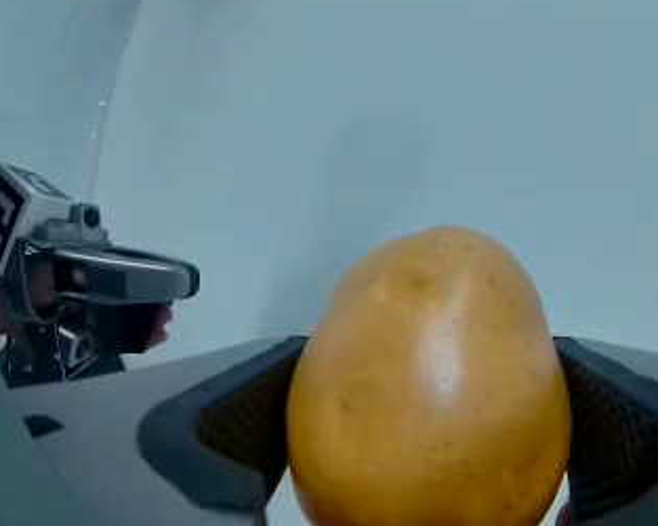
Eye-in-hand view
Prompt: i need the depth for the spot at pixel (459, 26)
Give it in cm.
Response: around 50.0 cm

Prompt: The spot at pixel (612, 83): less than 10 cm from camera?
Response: no

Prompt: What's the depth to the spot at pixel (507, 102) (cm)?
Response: around 46.1 cm

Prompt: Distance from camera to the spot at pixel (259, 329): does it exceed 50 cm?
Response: yes

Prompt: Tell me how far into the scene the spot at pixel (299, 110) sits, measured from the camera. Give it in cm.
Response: around 79.3 cm

